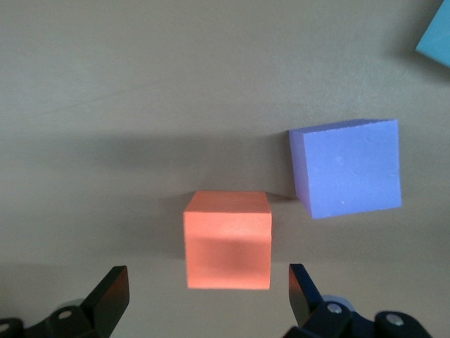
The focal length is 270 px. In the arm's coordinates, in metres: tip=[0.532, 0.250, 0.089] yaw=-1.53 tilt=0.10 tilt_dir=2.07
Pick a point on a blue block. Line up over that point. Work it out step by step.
Blue block: pixel (346, 161)
Going straight down, the gripper lands at: (214, 247)
Offset right in the picture ≈ 0.089 m
Offset up in the picture ≈ 0.060 m
Picture right, in the arm's axes = (cos(yaw), sin(yaw)) = (cos(-1.53), sin(-1.53)) = (0.041, -0.999)
Picture up, in the arm's axes = (-sin(yaw), cos(yaw)) = (0.999, 0.041)
Move = offset right × picture right + offset up × picture up = 0.089 × (0.041, -0.999) + 0.060 × (0.999, 0.041) = (0.064, -0.086) m
New position = tip + move = (0.532, 0.250) + (0.064, -0.086) = (0.596, 0.164) m
Distance to move = √(0.064² + (-0.086)²) = 0.107 m
Lined up to begin with (within 0.02 m)? 0.107 ≥ 0.02, so no
